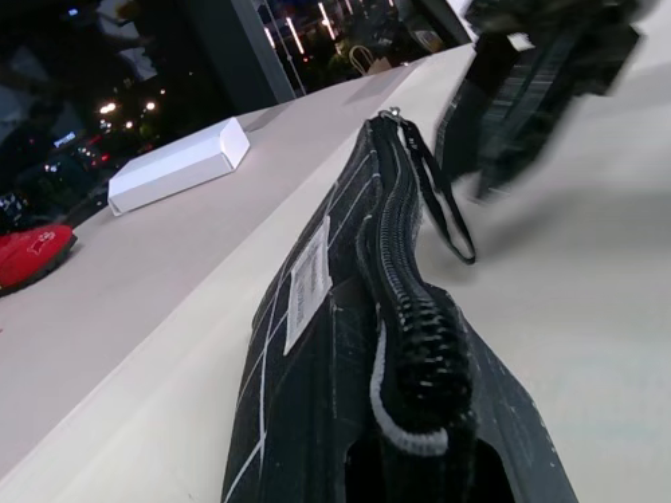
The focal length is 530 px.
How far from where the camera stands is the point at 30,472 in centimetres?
24.8

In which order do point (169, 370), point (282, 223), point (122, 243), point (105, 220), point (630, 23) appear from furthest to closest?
point (105, 220) > point (122, 243) > point (282, 223) > point (169, 370) > point (630, 23)

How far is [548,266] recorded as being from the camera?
22.4 cm

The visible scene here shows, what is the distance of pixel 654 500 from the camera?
0.428 feet

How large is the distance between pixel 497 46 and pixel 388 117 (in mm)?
102

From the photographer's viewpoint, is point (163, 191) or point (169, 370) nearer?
point (169, 370)

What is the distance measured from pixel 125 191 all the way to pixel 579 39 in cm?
53.3

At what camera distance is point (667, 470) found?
0.135m

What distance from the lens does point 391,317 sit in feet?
0.226

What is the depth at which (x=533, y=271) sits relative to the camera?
22.5cm

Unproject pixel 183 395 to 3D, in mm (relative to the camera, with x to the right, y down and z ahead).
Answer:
(-74, 70, 253)

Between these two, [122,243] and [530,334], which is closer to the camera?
[530,334]

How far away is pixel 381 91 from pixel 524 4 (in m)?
0.451

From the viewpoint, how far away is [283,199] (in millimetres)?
442

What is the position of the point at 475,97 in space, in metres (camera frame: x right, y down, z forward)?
(0.060, -0.066, 0.230)

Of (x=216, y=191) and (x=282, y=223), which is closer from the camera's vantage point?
(x=282, y=223)

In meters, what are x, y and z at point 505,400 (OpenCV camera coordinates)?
(0.023, 0.020, 0.071)

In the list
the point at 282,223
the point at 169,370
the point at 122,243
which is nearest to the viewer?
the point at 169,370

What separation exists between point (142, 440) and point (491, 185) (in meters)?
0.188

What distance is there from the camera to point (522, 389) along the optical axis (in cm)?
7.7

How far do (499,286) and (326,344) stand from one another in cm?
16.9

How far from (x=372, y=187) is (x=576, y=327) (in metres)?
0.116

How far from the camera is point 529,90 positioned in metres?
0.198
